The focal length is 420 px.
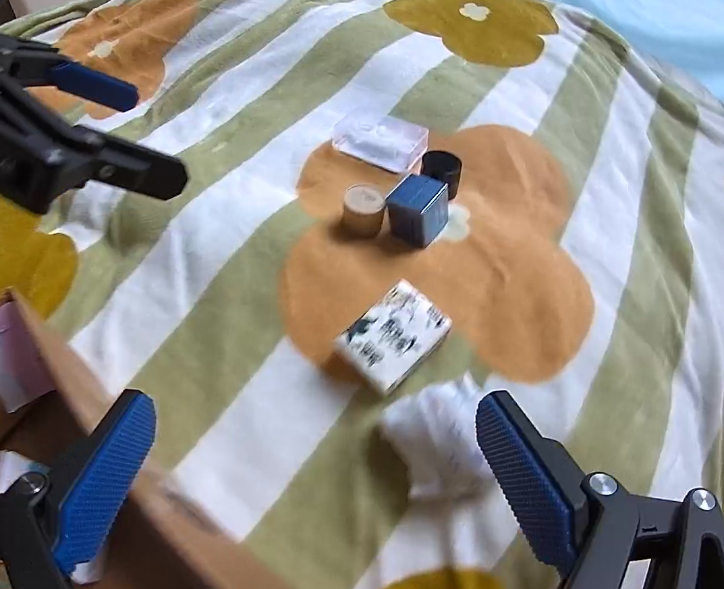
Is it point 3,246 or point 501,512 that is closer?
point 501,512

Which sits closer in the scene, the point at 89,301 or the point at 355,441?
the point at 355,441

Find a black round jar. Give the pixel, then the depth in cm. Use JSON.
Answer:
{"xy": [442, 171], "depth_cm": 32.5}

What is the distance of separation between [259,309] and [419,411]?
5.28 inches

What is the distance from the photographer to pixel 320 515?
22.6 centimetres

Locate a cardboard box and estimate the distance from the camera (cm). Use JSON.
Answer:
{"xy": [69, 402], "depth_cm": 15.1}

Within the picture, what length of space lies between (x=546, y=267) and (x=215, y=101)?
37.9cm

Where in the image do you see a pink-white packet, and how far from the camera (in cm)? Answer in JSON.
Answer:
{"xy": [9, 362], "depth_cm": 19.8}

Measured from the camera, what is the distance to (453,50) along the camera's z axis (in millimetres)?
452

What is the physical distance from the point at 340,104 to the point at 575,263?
280 millimetres

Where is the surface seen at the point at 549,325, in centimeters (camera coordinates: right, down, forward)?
(13.4, 2.3, 27.3)

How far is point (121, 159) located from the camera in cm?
12.1

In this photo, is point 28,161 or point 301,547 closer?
point 28,161

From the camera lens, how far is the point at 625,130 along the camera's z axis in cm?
39.8

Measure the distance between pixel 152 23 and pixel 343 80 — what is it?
1.008ft

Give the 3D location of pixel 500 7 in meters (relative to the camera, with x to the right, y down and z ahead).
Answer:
(0.228, -0.433, 0.501)

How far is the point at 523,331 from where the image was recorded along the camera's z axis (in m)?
0.27

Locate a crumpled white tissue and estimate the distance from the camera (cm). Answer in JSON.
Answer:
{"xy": [437, 443], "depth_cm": 21.3}

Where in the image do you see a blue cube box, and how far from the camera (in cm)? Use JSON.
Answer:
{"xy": [417, 210], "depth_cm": 28.8}

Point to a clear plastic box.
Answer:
(380, 137)

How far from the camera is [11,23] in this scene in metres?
0.37

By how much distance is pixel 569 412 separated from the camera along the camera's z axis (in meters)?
0.23

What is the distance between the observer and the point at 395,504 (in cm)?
22.7
